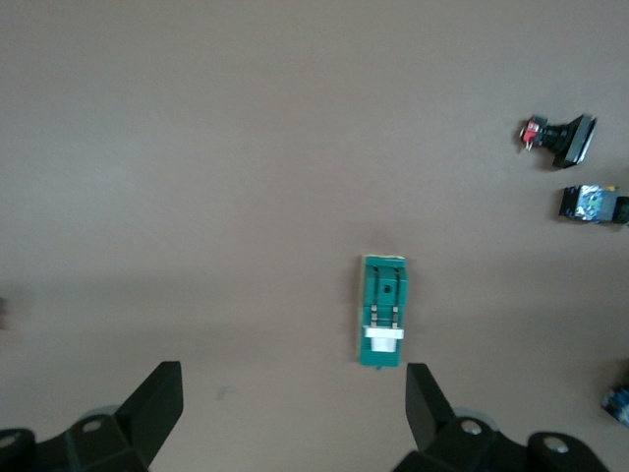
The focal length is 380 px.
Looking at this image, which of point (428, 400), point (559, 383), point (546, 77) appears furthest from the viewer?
point (559, 383)

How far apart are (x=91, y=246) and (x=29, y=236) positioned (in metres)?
0.07

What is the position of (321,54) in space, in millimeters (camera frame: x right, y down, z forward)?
(5, -206, 420)

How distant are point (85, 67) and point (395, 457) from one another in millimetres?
579

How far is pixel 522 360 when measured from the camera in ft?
1.46

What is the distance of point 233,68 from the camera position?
0.42 meters

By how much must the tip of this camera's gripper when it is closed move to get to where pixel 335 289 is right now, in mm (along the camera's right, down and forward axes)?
(31, -5, 277)

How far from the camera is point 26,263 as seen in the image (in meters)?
0.44

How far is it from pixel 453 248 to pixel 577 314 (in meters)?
0.17

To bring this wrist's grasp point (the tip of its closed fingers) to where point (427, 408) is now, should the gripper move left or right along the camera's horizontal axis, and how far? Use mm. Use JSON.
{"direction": "right", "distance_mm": 45}

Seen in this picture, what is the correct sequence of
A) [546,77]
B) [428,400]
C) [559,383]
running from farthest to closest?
[559,383], [546,77], [428,400]

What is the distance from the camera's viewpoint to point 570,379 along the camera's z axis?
1.465 feet

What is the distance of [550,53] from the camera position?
418mm

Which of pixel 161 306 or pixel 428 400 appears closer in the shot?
pixel 428 400

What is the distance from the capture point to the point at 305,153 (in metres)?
0.43

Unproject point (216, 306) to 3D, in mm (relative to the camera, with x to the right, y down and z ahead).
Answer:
(-118, 77, 444)

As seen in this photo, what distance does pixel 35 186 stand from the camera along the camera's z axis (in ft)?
1.43

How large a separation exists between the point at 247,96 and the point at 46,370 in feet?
1.31

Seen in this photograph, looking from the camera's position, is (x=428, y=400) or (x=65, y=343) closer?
(x=428, y=400)

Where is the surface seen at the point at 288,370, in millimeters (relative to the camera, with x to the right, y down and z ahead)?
(-34, 153, 449)

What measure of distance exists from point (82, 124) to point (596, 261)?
0.61 metres

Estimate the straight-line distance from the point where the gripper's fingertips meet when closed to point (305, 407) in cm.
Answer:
31.9

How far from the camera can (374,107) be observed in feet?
1.39

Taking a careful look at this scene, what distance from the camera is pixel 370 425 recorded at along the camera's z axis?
45.3 cm

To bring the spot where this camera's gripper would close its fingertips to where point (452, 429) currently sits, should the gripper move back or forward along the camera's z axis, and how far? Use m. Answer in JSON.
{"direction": "back", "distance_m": 0.059}

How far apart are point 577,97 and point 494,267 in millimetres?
210
